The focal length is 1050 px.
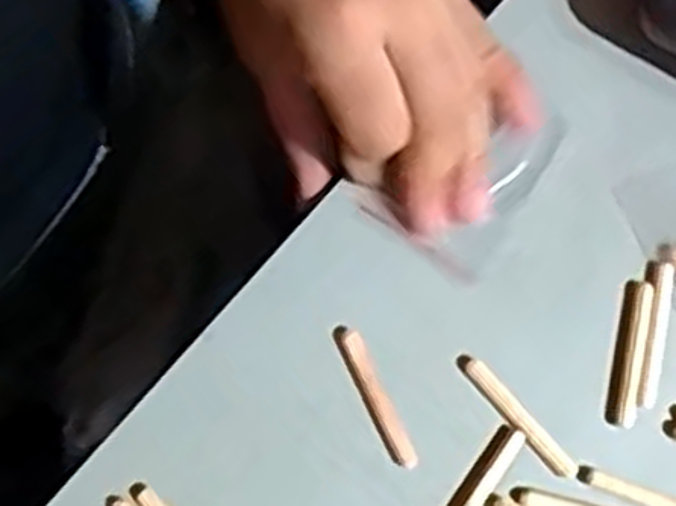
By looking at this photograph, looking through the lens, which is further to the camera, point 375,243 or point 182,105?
point 182,105

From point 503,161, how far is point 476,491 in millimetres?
115

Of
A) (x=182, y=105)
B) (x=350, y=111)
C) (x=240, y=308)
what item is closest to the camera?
(x=350, y=111)

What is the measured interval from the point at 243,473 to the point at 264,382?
0.031 m

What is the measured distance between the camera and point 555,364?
36.1cm

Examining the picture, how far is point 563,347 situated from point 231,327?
0.373 ft

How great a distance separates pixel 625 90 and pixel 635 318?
8.2 cm

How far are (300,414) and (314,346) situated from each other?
23 millimetres

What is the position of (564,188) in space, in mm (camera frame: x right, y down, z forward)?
(80, -23, 373)

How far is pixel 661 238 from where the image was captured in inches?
14.60

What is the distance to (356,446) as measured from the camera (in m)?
0.353

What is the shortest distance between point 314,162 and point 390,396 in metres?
0.084

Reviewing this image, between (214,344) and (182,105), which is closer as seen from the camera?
(214,344)

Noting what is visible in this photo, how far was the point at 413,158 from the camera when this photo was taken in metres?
0.340

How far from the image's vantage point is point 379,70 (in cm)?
32.0

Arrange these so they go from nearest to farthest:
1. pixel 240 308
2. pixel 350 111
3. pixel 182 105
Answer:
1. pixel 350 111
2. pixel 240 308
3. pixel 182 105

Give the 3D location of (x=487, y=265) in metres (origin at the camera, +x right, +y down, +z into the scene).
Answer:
(0.052, 0.004, 0.366)

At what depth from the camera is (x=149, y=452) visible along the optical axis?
344 mm

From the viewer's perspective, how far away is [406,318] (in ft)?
1.181

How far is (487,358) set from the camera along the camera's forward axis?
35.8 cm

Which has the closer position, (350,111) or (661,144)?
(350,111)

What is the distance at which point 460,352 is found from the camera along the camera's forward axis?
1.178 ft

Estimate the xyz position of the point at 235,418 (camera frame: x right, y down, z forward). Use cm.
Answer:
(-3.4, 5.5, 35.1)
